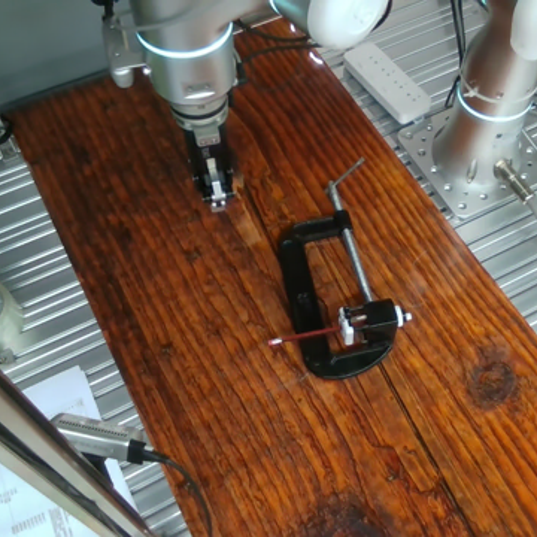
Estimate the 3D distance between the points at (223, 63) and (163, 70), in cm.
6.4
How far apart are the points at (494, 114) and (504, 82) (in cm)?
6.8
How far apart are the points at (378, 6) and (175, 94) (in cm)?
24.2
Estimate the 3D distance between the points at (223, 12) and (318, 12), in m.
0.107
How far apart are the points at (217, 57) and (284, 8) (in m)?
0.093
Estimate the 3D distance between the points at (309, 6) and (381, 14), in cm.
7.9
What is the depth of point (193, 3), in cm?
65.6
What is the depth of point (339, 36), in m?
0.668
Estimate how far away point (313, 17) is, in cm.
65.4
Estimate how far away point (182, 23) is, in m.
0.670
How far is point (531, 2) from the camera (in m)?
0.898
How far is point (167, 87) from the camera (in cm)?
75.0
